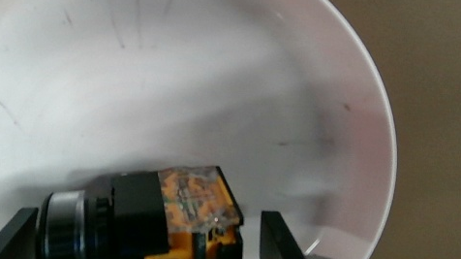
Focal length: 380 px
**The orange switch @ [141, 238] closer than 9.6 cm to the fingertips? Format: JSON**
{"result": true}

